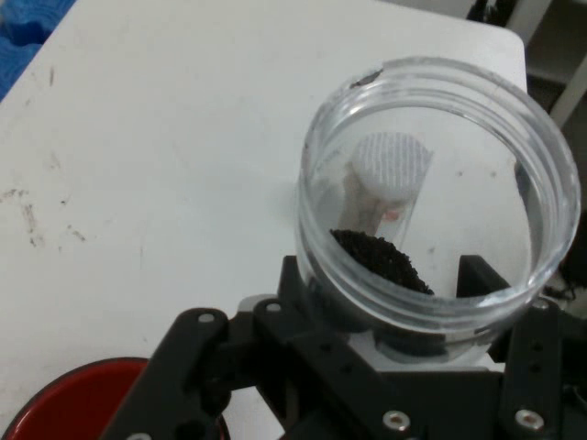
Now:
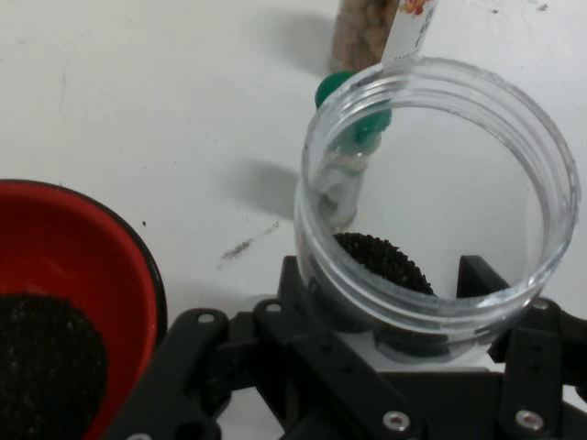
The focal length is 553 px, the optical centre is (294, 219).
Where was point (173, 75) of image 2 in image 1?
[220, 245]
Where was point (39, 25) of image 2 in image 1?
[121, 206]
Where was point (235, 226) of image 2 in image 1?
hidden
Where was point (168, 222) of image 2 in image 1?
hidden
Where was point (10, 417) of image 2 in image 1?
out of view
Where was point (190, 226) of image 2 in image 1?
hidden
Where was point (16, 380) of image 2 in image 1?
out of view
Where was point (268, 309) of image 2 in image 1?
on the gripper
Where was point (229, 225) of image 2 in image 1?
hidden
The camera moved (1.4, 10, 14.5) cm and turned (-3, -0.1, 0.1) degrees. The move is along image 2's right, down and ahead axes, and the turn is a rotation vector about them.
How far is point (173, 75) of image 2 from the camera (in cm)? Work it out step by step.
Same point in image 1: (220, 245)
Lens distortion: small
Corrected for the turn = (220, 245) rotated by (3, 0.1, -0.1) degrees = (221, 216)
Parallax in y = 216 − 75 = 141 px
Pixels from centre = 216 − 219 = -3 px
Depth = (focal length × move down − pixels from centre × move ahead) ÷ parallax = (553 × 10 − (-3) × 14.5) ÷ 141 = (5530 − (-43.5)) ÷ 141 = 5573.5 ÷ 141 = 39.5 cm
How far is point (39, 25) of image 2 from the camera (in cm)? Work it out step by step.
Same point in image 1: (121, 206)
Lens distortion: small
Corrected for the turn = (121, 206) rotated by (3, 0.1, -0.1) degrees = (122, 177)
Parallax in y = 177 − 25 = 152 px
Pixels from centre = 177 − 219 = -42 px
Depth = (focal length × move down − pixels from centre × move ahead) ÷ parallax = (553 × 10 − (-42) × 14.5) ÷ 152 = (5530 − (-609)) ÷ 152 = 6139 ÷ 152 = 40.4 cm
